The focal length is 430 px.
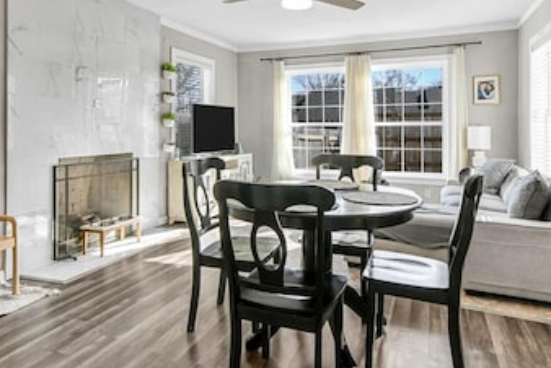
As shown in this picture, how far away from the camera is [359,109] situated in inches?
248

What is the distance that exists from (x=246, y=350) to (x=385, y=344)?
793mm

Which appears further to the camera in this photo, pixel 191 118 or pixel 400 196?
pixel 191 118

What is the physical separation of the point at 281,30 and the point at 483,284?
4.06 metres

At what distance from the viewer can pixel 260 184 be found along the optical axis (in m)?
1.75

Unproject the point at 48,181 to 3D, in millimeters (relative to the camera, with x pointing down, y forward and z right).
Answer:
(-40, 3807, -2018)

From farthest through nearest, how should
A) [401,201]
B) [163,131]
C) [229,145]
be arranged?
1. [229,145]
2. [163,131]
3. [401,201]

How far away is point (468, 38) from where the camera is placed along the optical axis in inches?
226

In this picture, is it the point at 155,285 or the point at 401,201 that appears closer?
the point at 401,201

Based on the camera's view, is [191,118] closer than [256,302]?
No

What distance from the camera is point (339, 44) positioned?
6450 mm

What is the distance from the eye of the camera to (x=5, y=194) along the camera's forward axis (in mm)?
3426

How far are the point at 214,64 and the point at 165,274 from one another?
3714 mm

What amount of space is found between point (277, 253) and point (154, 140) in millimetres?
3518

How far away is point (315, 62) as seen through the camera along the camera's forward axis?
6656mm

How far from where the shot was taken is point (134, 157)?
486 centimetres

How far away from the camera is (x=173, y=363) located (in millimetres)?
2376

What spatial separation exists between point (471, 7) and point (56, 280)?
500 cm

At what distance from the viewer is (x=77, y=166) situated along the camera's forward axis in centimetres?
411

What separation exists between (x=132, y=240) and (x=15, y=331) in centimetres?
207

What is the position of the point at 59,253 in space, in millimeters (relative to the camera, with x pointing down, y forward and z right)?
(607, 4001, -1973)

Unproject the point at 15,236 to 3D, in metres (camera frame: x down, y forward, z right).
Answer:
(0.37, 3.21, -1.92)

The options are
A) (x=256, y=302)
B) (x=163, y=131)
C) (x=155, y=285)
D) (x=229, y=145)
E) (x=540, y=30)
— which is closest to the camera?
(x=256, y=302)
